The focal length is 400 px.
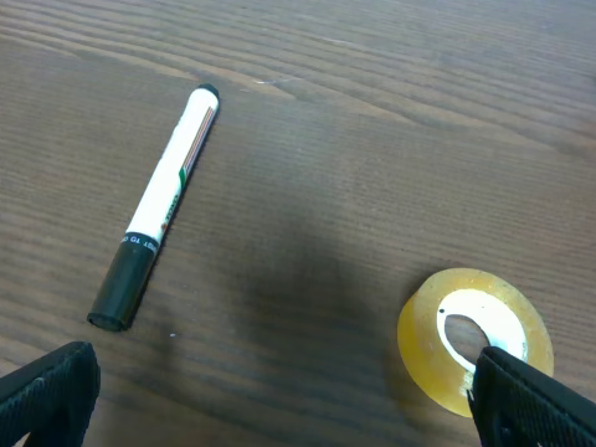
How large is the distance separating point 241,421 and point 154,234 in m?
0.08

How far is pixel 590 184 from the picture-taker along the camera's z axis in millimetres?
237

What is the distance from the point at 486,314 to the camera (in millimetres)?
170

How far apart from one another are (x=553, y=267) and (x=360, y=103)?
0.453 ft

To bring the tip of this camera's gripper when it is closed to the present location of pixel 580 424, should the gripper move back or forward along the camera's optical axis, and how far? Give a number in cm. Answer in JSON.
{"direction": "back", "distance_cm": 3.1}

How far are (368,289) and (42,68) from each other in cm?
22.8

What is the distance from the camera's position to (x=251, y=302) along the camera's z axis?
0.17 m

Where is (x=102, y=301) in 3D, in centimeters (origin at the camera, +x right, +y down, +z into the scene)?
(-7.7, 3.0, 15.4)

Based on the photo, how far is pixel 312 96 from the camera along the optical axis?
250mm

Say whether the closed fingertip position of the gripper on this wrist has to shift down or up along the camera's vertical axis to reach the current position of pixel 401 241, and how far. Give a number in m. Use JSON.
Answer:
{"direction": "up", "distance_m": 0.025}

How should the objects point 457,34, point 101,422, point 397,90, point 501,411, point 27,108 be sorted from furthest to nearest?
1. point 457,34
2. point 397,90
3. point 27,108
4. point 101,422
5. point 501,411

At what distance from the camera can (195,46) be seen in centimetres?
26.3

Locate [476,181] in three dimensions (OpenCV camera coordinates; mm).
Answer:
(98, -23, 227)

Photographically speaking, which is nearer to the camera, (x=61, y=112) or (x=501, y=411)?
(x=501, y=411)

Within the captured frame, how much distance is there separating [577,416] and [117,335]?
0.490ft

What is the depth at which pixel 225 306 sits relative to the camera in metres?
0.17

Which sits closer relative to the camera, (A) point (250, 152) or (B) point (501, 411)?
(B) point (501, 411)

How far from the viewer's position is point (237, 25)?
281mm

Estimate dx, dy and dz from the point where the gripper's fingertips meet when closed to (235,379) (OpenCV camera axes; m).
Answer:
(-0.019, 0.026, 0.059)

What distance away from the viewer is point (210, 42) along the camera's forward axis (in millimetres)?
267

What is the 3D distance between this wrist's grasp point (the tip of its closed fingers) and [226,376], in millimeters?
68

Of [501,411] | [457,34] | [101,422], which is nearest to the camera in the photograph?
[501,411]

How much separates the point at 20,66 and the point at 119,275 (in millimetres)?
165

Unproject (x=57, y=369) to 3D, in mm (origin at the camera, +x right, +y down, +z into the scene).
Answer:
(-48, 29, 78)

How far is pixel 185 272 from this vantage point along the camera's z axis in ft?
0.58

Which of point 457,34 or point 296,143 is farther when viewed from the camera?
point 457,34

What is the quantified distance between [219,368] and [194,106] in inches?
5.35
